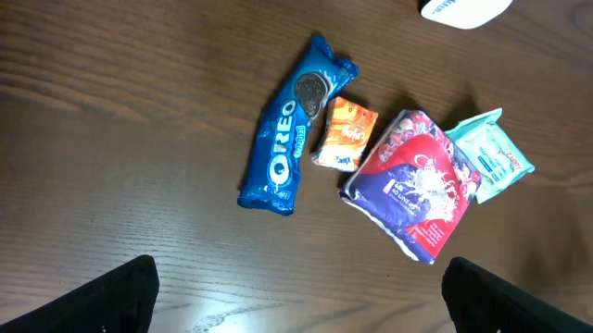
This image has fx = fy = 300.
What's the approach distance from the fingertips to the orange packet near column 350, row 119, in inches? 9.3 in.
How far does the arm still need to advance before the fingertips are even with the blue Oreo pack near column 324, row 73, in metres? 0.247 m.
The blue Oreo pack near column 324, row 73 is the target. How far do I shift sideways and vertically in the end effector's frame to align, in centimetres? Right by 2.6 cm and up by 2.3 cm.
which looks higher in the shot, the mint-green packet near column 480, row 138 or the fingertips The mint-green packet near column 480, row 138.
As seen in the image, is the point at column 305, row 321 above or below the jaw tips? Below.
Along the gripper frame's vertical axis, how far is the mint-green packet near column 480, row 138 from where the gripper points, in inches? Down by 2.1 in.
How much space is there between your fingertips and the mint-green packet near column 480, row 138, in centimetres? 34.4 cm.
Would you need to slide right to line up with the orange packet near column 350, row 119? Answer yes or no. Yes.
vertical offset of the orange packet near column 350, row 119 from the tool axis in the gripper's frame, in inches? Down by 0.9 in.
